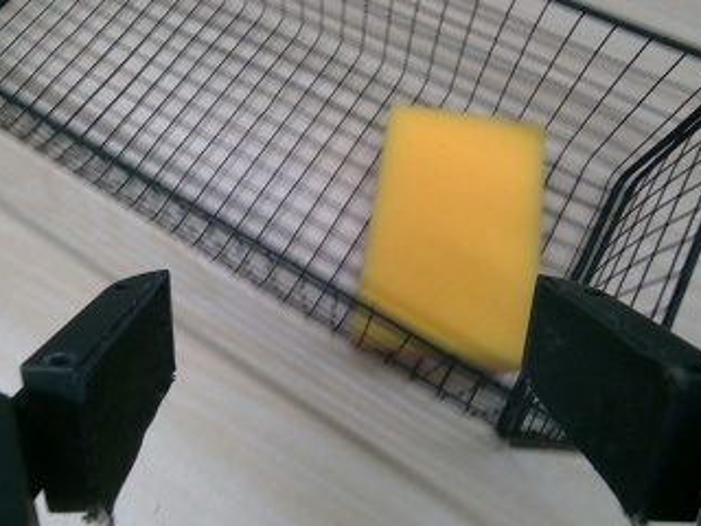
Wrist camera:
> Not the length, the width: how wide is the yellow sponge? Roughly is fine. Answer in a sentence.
The estimated width of the yellow sponge is 68 millimetres.
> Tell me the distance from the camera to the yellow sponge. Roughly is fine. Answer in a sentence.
The range from the camera to the yellow sponge is 189 millimetres.
